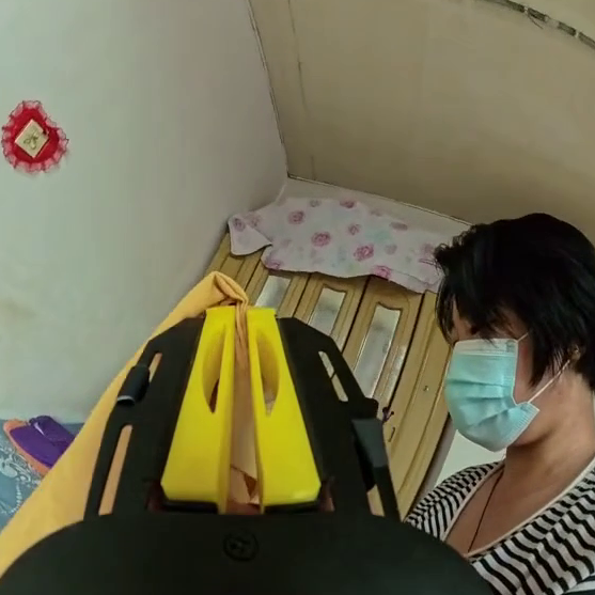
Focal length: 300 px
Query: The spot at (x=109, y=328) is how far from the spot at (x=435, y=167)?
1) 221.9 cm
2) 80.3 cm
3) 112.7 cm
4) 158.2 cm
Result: 1
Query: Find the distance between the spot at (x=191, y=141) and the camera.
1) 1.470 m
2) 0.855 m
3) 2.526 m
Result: 1
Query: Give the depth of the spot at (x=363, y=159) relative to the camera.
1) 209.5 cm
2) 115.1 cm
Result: 1
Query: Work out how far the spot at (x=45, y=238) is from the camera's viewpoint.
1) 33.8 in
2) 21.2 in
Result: 1
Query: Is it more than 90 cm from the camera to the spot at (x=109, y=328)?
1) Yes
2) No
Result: 1
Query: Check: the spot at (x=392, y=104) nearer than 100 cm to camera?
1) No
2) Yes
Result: 1
